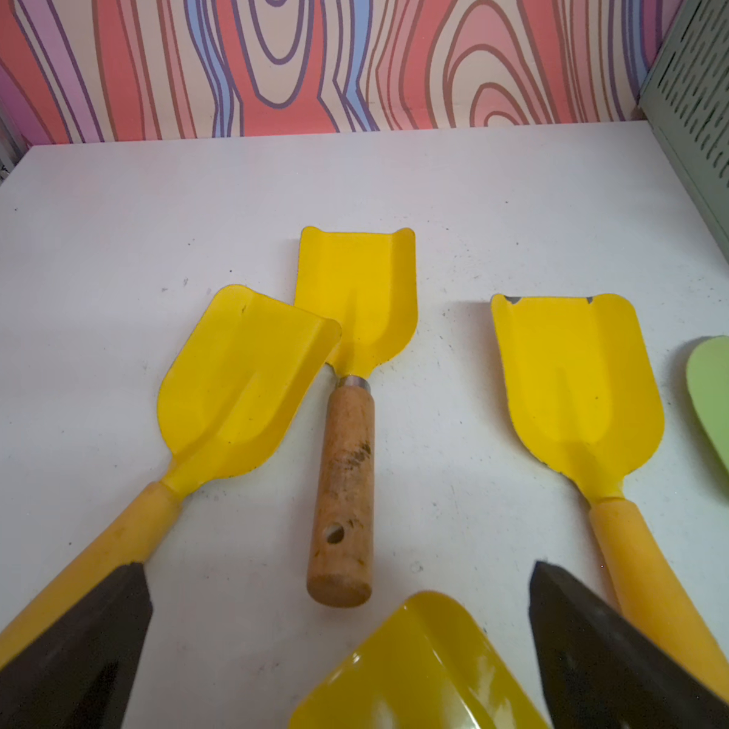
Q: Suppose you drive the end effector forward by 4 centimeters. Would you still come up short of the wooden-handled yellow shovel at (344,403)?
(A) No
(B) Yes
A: B
